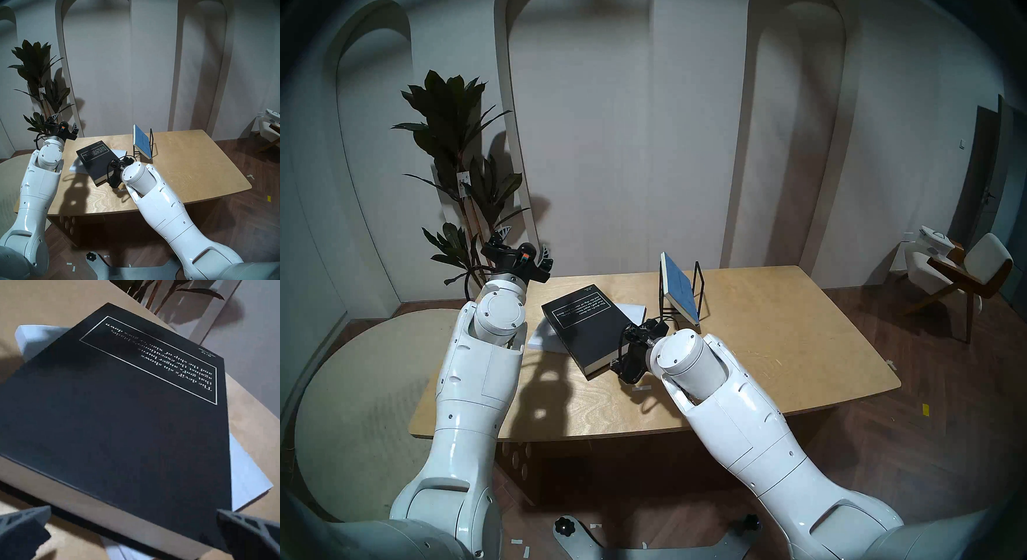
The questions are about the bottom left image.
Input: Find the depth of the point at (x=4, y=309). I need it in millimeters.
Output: Around 328 millimeters.
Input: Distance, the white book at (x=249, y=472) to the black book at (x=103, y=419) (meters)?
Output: Best guess: 0.183 meters.
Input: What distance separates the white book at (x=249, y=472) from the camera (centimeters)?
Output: Depth: 26.5 centimeters.
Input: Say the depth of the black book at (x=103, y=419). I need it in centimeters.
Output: 17.1 centimeters.
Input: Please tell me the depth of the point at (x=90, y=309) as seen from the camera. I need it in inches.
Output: It's about 17.2 inches away.
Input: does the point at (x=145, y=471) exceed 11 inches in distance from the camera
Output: nope
